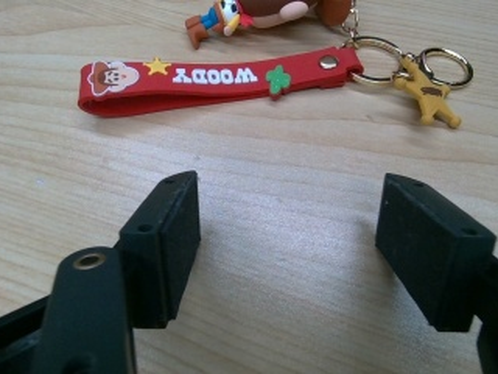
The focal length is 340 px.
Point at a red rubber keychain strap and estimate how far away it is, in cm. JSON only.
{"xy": [126, 89], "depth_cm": 12.2}
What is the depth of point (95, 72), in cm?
12.3
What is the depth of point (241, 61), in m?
0.147
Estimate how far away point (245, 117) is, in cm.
13.2
